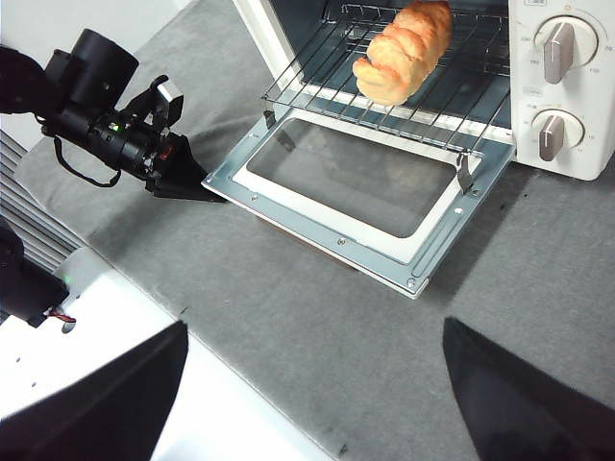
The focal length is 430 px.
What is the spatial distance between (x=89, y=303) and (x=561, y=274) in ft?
1.601

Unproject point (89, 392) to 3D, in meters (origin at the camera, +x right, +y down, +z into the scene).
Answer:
(-0.043, 0.031, 0.083)

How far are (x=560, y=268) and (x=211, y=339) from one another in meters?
0.316

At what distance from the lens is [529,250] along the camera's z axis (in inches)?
14.32

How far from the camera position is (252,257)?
0.466 metres

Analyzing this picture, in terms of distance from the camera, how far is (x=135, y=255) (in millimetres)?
530

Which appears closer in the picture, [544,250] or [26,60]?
[544,250]

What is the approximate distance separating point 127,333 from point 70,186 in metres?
0.319

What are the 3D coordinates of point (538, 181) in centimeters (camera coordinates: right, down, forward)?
(20.3, -4.3, 39.6)

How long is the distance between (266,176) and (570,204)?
32.3 cm

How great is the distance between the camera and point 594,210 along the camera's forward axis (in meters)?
0.362

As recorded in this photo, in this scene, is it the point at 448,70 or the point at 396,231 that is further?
the point at 448,70

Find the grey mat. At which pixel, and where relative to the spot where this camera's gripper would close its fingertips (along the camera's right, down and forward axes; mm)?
(287, 317), offset (-27, 54, 286)

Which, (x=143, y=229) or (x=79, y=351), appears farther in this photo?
(x=143, y=229)

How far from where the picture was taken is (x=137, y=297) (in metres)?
0.488

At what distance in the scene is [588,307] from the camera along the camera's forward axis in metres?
0.323

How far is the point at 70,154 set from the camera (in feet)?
2.364

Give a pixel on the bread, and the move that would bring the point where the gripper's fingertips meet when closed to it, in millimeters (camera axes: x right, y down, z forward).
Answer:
(404, 53), offset (75, -180, 248)

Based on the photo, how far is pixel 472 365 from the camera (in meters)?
0.101
